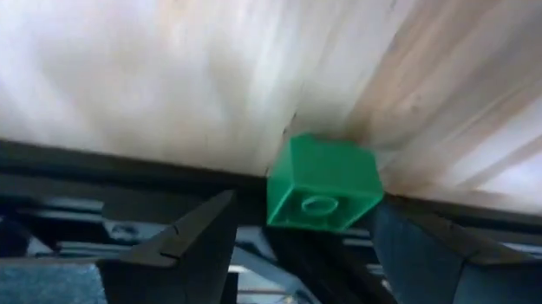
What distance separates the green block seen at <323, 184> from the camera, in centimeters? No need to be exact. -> ~8cm
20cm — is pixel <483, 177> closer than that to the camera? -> Yes
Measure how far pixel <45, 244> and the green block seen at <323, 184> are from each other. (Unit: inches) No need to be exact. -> ~5in
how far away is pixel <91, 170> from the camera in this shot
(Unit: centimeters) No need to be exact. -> ~11cm
